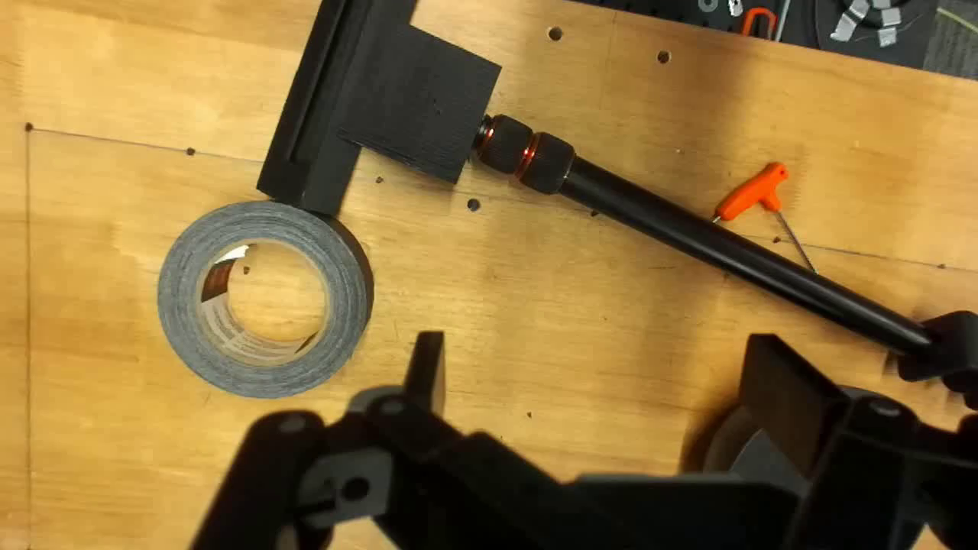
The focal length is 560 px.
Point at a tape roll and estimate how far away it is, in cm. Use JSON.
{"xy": [260, 367], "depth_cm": 35.9}
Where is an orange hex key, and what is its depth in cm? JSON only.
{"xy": [759, 192], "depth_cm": 41.3}
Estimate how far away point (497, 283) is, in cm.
41.6
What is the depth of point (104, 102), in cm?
37.1
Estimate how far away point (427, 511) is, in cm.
9.8
